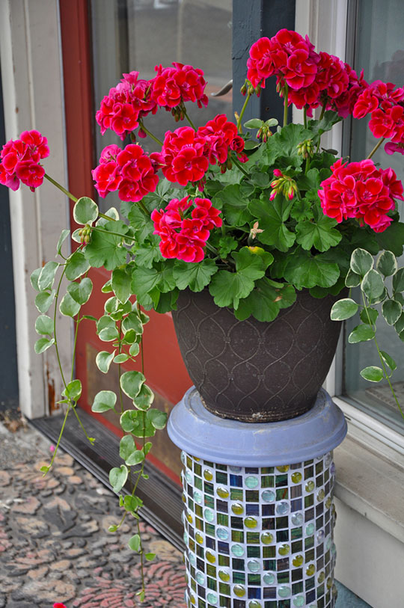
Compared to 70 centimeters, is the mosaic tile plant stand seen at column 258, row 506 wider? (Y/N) N
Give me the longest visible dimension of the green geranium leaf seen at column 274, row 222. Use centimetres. approx. 9 centimeters
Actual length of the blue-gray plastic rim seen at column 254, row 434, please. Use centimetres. approx. 31 centimeters
